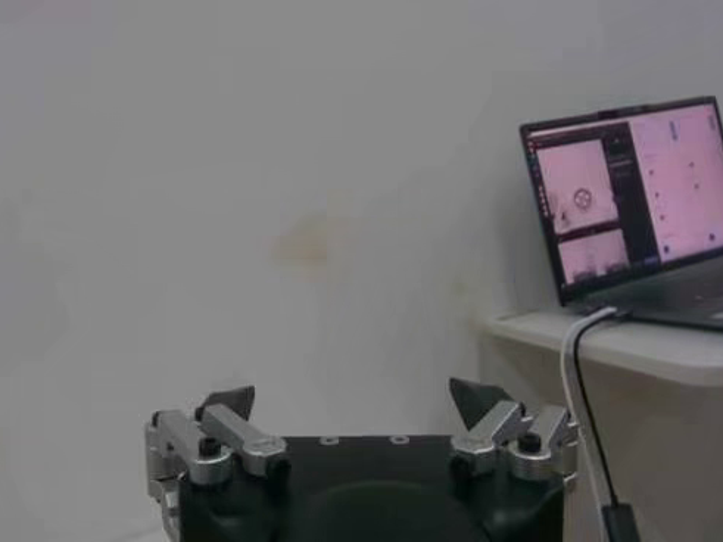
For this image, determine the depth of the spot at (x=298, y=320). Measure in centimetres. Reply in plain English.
From the lens, the spot at (x=298, y=320) is about 65.7 cm away.
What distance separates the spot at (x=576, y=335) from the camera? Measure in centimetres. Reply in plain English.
The spot at (x=576, y=335) appears at a camera distance of 52.8 cm.
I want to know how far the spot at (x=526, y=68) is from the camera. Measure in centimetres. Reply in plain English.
The spot at (x=526, y=68) appears at a camera distance of 75.7 cm.
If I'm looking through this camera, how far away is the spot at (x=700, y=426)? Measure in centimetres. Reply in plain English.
The camera sees the spot at (x=700, y=426) at a depth of 78.6 cm.
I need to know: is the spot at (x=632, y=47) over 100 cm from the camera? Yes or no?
No.
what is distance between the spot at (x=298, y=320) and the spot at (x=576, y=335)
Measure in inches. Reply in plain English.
The real-world distance between the spot at (x=298, y=320) and the spot at (x=576, y=335) is approximately 13.4 in.
